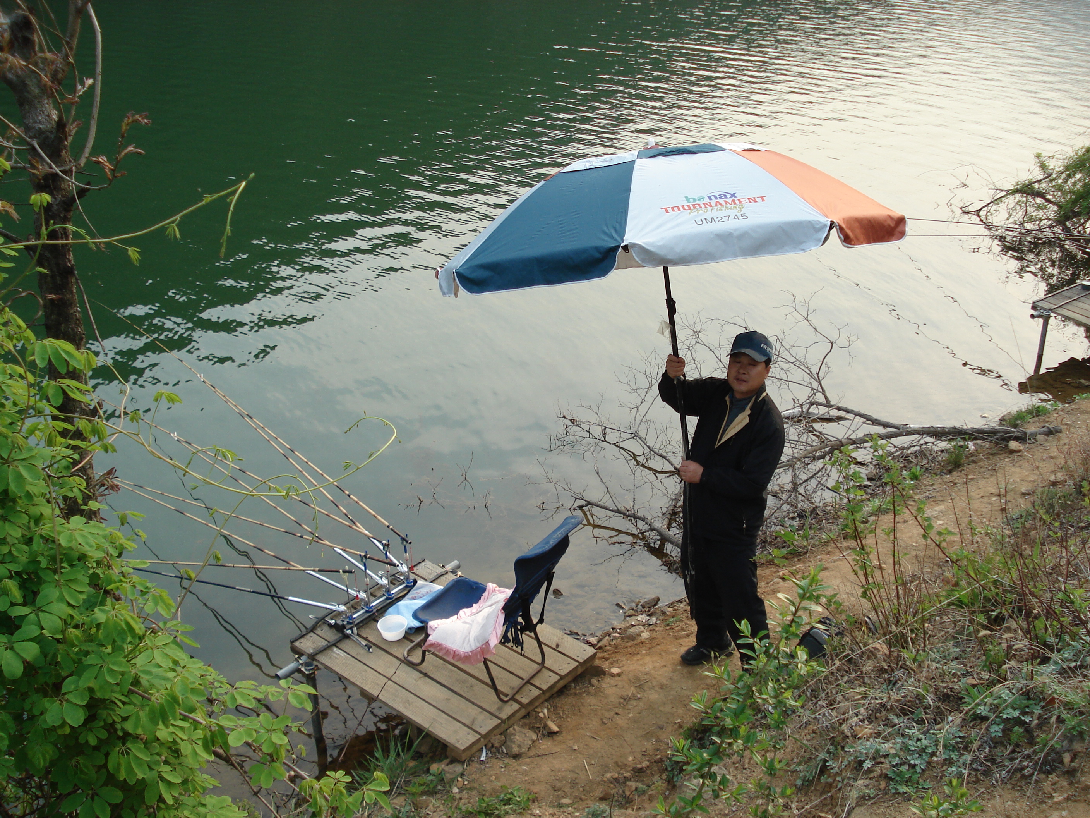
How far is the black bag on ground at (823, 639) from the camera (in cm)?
382.4
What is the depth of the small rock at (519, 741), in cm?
457.0
